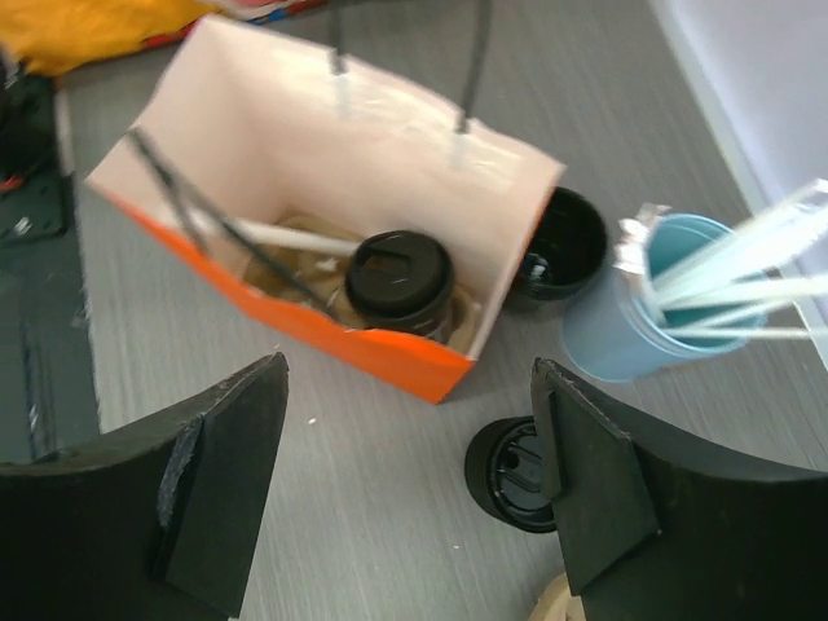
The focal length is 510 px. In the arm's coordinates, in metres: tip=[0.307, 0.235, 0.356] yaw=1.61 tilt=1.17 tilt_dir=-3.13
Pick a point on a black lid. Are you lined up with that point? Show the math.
Black lid: pixel (511, 468)
Going straight down, the gripper lands at: (386, 435)
Offset right in the image: about 0.100 m
Offset up in the image: about -0.029 m
Image right, in the arm's axes = (cos(yaw), sin(yaw)) = (cos(1.61), sin(1.61)) = (-0.039, 0.999)
Image up, in the arm's axes = (-sin(yaw), cos(yaw)) = (-0.999, -0.039)
Move = offset right * image right + offset up * image up = 0.100 * (-0.039, 0.999) + (-0.029) * (-0.999, -0.039) = (0.025, 0.101) m
New position = tip + move = (0.307, 0.235) + (0.025, 0.101) = (0.332, 0.336) m
Length of the move = sqrt(0.025^2 + 0.101^2) = 0.104 m
Lined up (within 0.02 m)? 0.104 >= 0.02, so no
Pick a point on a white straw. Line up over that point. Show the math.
White straw: pixel (291, 236)
Going straight down, the gripper lands at: (386, 435)
Offset right in the image: about -0.080 m
Offset up in the image: about 0.142 m
Image right, in the arm's axes = (cos(yaw), sin(yaw)) = (cos(1.61), sin(1.61)) = (-0.039, 0.999)
Image up, in the arm's axes = (-sin(yaw), cos(yaw)) = (-0.999, -0.039)
Move = offset right * image right + offset up * image up = -0.080 * (-0.039, 0.999) + 0.142 * (-0.999, -0.039) = (-0.139, -0.085) m
New position = tip + move = (0.307, 0.235) + (-0.139, -0.085) = (0.168, 0.150) m
Length of the move = sqrt((-0.139)^2 + (-0.085)^2) = 0.163 m
Lined up already (within 0.02 m)? 0.163 >= 0.02, so no
